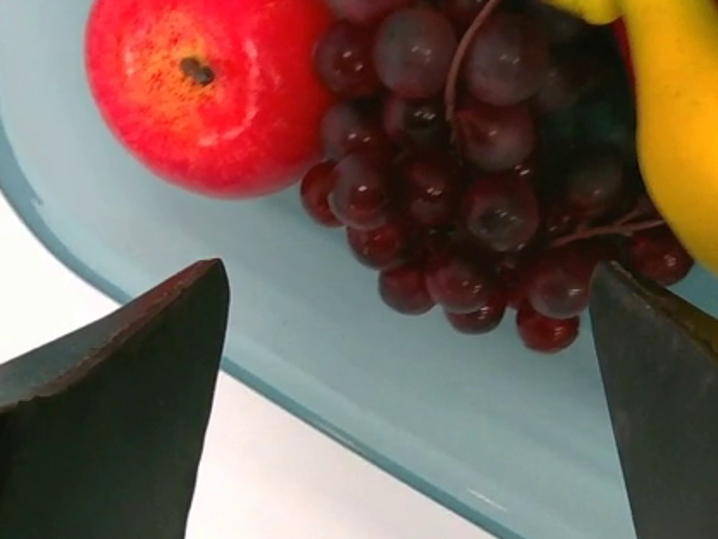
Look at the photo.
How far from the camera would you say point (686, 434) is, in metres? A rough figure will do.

0.10 metres

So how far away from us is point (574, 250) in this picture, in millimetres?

192 millimetres

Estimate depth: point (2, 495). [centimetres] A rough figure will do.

7 centimetres

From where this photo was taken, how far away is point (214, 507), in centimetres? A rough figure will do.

34 centimetres

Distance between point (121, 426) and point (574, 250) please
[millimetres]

136 millimetres

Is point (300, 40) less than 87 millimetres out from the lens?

No

